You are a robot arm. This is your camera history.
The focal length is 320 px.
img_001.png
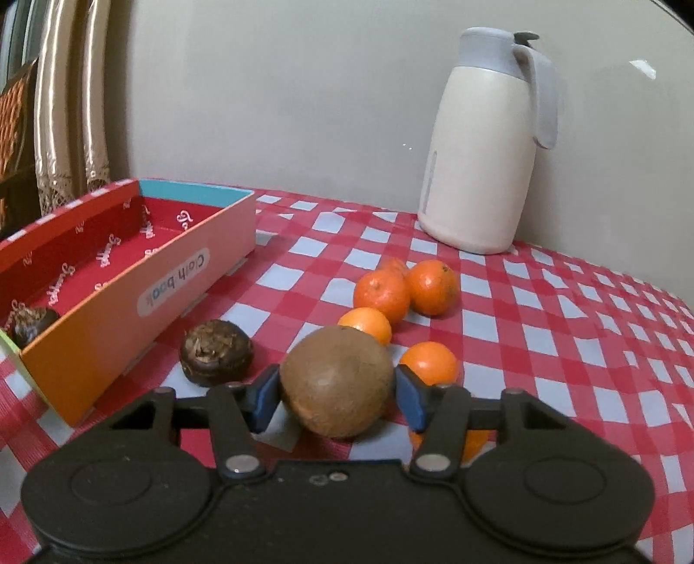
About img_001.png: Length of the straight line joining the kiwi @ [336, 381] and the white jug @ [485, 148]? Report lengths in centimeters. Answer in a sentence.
The kiwi @ [336, 381] and the white jug @ [485, 148] are 28.7cm apart.

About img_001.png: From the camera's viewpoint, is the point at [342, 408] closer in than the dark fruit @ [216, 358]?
Yes.

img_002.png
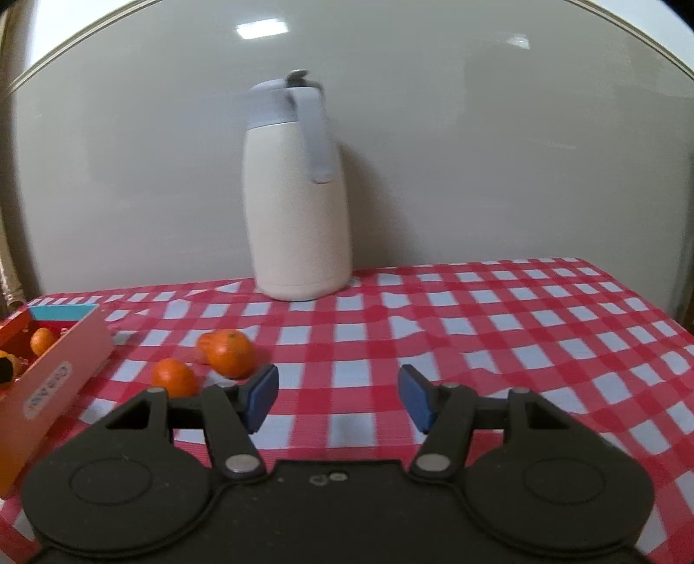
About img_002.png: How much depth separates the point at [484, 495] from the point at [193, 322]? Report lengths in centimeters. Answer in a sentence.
Relative to the camera, the point at [193, 322] is deeper than the point at [484, 495] by 31.0cm.

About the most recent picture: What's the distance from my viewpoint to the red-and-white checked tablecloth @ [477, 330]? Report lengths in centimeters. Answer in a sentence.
The camera is separated from the red-and-white checked tablecloth @ [477, 330] by 29.7cm.

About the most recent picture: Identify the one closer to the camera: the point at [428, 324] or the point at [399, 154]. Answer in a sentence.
Depth-wise, of the point at [428, 324] and the point at [399, 154], the nearer is the point at [428, 324].

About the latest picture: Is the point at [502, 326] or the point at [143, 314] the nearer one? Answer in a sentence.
In the comparison between the point at [502, 326] and the point at [143, 314], the closer to the camera is the point at [502, 326].

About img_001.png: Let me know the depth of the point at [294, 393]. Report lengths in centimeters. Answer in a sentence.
The distance between the lens and the point at [294, 393] is 12.1cm.

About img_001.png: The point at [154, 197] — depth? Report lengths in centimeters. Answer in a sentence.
From the lens, the point at [154, 197] is about 30.6cm away.

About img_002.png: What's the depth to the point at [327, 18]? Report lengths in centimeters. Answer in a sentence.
Seen from the camera, the point at [327, 18] lies at a depth of 35.0cm.

